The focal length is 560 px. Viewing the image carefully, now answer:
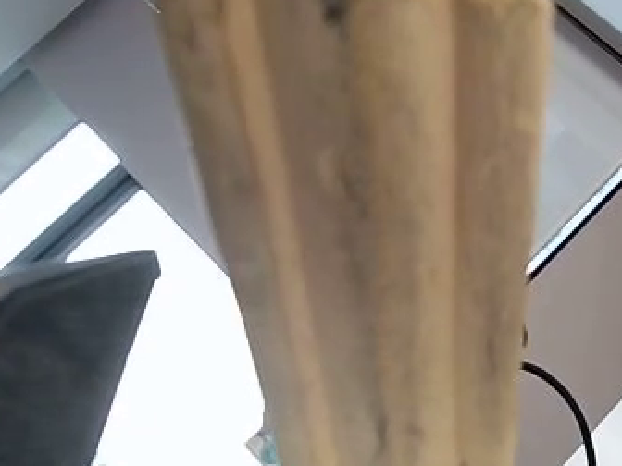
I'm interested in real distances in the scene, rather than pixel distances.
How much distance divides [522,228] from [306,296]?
0.94 inches

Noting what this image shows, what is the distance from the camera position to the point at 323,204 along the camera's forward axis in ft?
0.179

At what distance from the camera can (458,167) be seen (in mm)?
52

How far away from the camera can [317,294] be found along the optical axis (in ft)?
0.196

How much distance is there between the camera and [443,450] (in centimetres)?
6.7

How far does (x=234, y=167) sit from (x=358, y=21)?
18 mm

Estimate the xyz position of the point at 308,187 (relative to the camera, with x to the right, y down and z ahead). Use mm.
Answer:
(0, -4, 54)

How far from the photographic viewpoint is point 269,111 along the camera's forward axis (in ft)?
0.171

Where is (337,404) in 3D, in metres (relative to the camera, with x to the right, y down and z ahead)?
(0.003, 0.020, 0.066)

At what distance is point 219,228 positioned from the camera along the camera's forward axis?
62 millimetres

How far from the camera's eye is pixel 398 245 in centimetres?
5.5

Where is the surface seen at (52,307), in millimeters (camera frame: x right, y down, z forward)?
(-28, 8, 67)

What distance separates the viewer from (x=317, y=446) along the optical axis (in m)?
0.070

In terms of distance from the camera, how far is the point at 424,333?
60 millimetres
